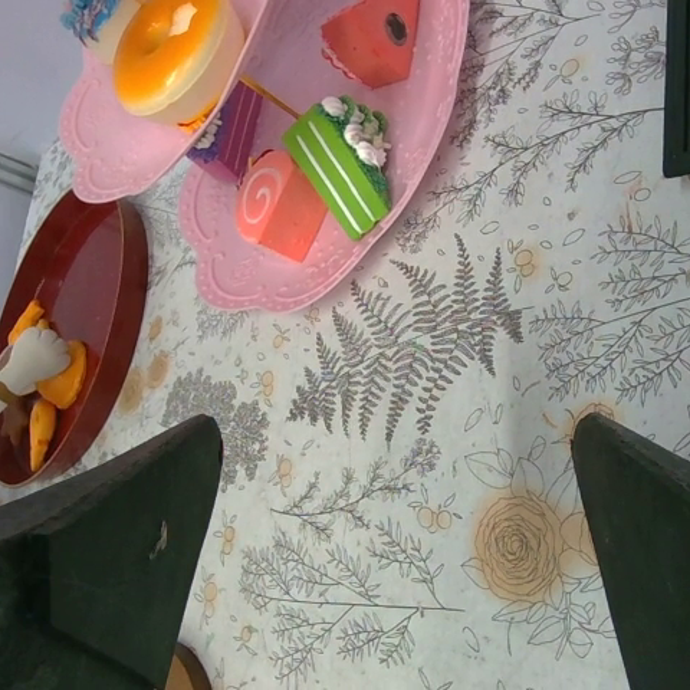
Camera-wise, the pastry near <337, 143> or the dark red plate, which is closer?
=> the pastry
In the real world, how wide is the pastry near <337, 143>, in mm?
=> 47 mm
